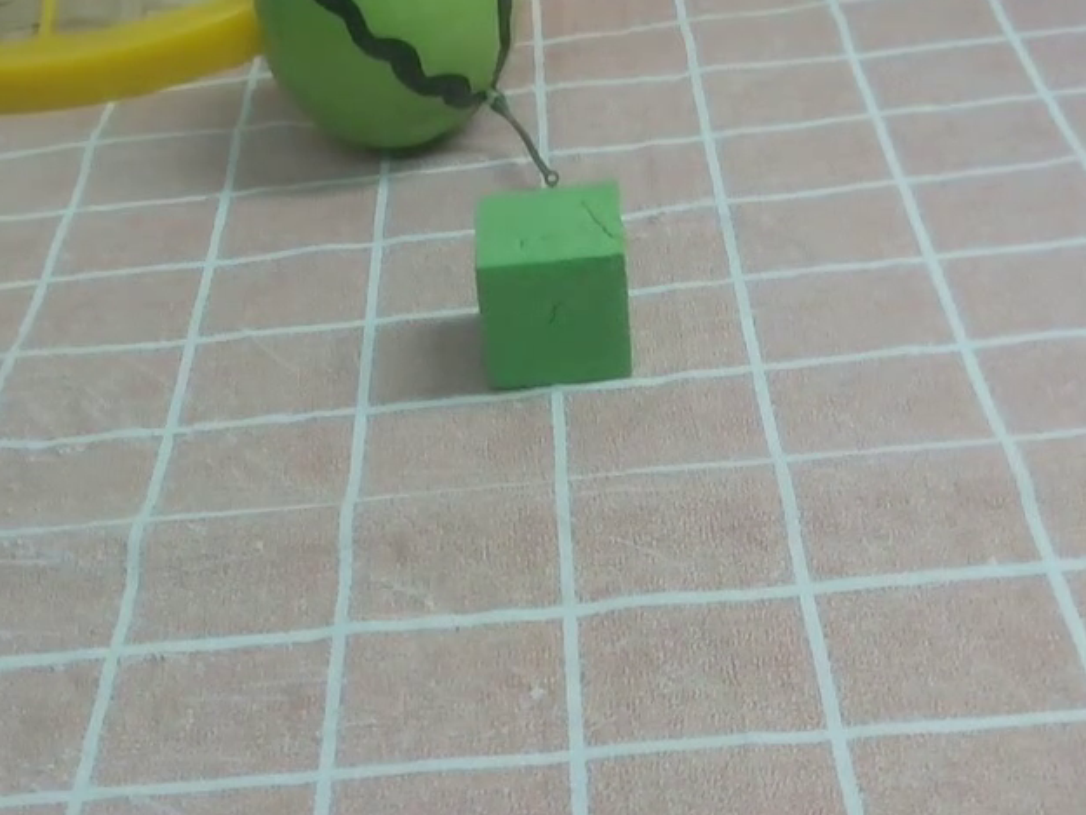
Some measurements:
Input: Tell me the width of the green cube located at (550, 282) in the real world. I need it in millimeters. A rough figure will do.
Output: 36 mm.
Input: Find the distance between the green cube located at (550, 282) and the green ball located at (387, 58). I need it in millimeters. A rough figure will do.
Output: 116 mm.
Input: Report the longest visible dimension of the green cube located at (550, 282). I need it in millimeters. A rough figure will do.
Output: 51 mm.
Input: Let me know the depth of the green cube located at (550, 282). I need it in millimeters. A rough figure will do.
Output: 379 mm.
